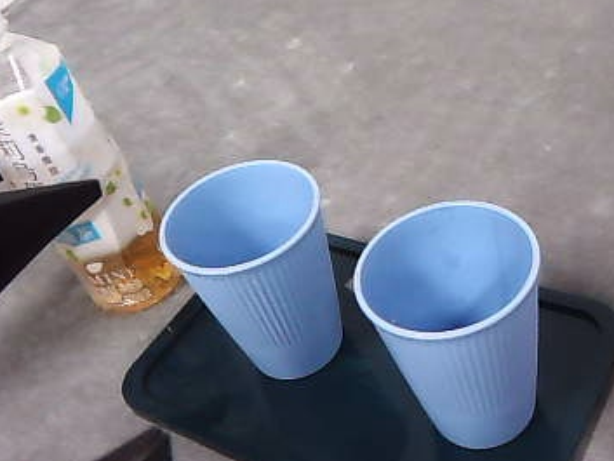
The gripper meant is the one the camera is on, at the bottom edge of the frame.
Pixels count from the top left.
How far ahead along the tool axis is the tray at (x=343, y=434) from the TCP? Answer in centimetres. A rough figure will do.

25 cm

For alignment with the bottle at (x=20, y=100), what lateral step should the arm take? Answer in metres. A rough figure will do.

0.20 m left

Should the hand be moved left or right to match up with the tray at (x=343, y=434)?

Left

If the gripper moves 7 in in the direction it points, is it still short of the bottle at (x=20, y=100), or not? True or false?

True

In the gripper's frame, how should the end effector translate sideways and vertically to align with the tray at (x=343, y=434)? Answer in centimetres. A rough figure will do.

4 cm left / 17 cm down

